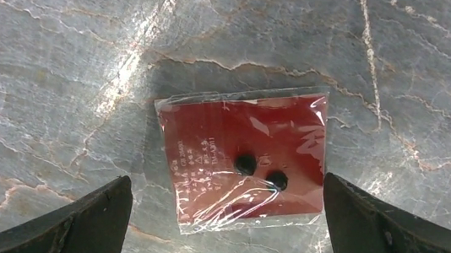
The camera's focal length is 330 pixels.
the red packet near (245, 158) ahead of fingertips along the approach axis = 0.9 cm
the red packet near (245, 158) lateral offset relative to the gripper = right 0.9 cm
